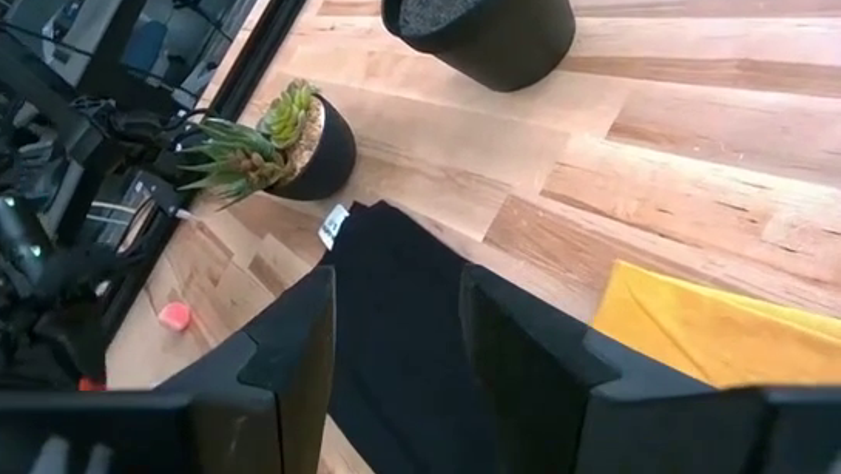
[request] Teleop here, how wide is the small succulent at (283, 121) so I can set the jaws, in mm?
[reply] The small succulent at (283, 121): about 62 millimetres.
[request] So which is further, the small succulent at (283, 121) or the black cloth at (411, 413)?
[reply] Looks like the small succulent.
